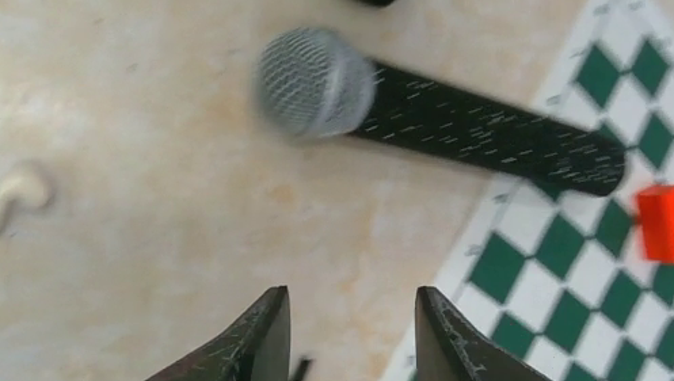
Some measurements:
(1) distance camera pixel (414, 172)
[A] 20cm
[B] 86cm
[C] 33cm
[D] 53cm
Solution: C
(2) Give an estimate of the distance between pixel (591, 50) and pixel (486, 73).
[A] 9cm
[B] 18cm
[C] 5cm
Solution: A
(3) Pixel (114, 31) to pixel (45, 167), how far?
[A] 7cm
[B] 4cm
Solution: A
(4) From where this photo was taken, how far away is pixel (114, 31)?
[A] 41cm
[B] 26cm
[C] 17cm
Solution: B
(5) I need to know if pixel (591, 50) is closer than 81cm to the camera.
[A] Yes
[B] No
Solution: A
